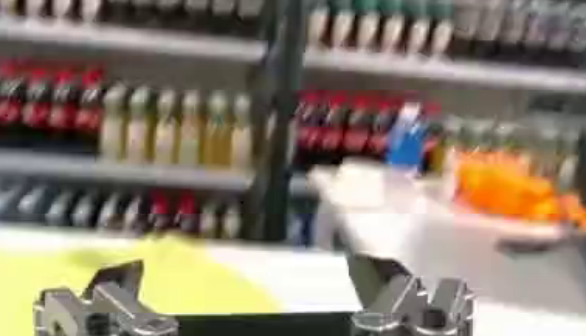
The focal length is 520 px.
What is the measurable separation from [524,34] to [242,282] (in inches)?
49.59

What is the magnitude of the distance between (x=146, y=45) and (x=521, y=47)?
1029 millimetres

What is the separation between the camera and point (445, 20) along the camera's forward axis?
1.40 metres

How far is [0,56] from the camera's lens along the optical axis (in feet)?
4.28

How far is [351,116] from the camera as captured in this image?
4.078 ft

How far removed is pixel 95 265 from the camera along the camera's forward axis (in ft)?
1.61

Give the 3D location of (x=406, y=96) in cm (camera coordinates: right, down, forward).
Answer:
(30.8, -19.6, 145.1)

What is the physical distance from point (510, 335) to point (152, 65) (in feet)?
3.83

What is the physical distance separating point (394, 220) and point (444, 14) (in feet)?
2.91

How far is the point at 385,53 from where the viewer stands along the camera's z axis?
134.4cm

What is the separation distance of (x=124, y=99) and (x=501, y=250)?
38.32 inches

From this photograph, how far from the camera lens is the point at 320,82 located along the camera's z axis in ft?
4.44

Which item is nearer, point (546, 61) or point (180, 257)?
point (180, 257)

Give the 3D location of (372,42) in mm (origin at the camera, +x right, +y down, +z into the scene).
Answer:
(201, -322, 1343)

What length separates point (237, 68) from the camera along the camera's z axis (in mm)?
1420

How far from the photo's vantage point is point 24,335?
37.6 cm

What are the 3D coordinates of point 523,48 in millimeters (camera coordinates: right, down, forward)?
(631, -330, 1486)

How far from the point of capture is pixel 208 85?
141.0 cm

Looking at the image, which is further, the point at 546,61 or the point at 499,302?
the point at 546,61

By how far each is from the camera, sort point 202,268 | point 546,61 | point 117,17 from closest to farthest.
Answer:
point 202,268 → point 117,17 → point 546,61

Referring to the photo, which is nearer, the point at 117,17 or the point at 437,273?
the point at 437,273

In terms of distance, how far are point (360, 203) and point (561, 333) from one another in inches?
12.68

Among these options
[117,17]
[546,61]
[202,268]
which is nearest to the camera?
[202,268]
